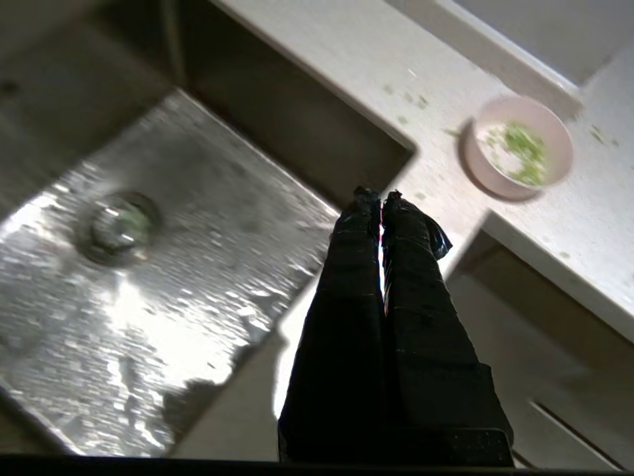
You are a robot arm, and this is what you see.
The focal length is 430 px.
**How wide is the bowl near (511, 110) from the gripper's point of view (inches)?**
4.7

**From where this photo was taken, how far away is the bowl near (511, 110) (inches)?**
19.9

